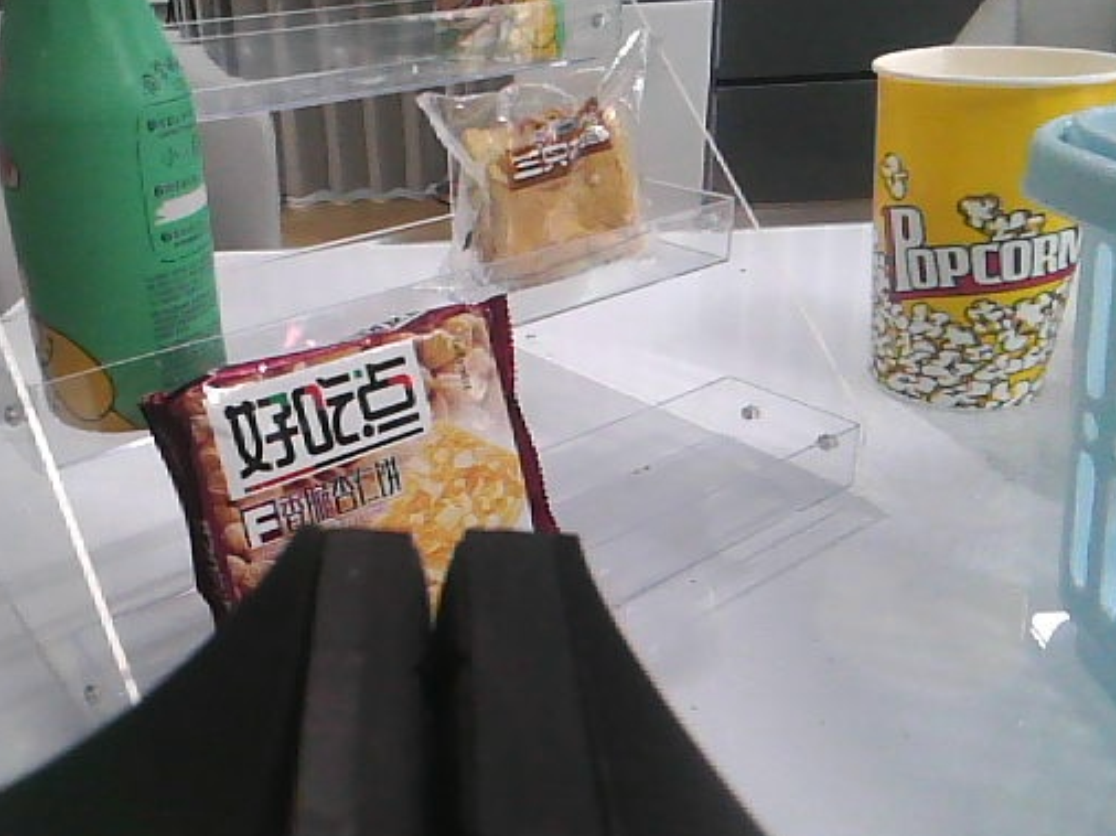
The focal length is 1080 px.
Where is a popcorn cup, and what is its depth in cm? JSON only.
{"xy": [978, 221], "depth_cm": 53.6}
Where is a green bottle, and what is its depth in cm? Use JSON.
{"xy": [95, 146], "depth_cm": 34.1}
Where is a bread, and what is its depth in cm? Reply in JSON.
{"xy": [548, 179], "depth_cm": 46.7}
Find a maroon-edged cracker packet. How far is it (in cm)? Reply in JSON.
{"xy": [360, 444], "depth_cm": 36.9}
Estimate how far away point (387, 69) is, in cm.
47.2
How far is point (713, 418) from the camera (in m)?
0.595
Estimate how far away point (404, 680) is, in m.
0.088
